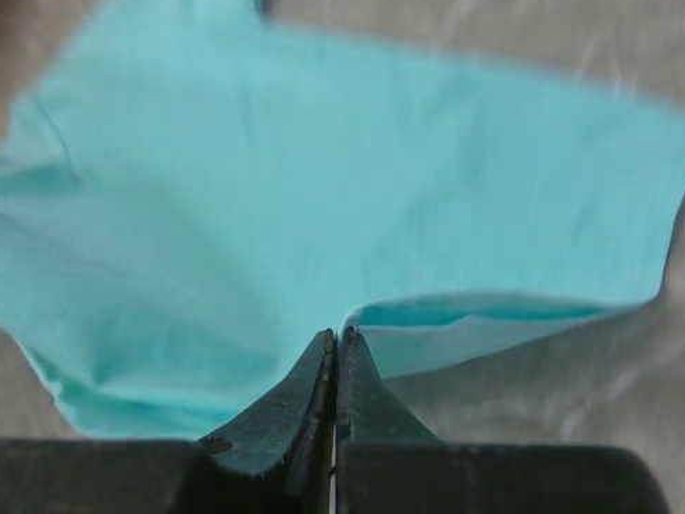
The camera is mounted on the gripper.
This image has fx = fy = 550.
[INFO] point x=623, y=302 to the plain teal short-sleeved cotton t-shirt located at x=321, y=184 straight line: 225 millimetres
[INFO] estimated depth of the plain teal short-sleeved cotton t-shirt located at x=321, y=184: 416 millimetres
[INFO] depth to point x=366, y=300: 382 millimetres
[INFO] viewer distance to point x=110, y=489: 32 millimetres
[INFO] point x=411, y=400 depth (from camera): 366 millimetres
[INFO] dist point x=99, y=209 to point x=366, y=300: 233 millimetres
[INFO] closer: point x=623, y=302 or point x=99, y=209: point x=623, y=302
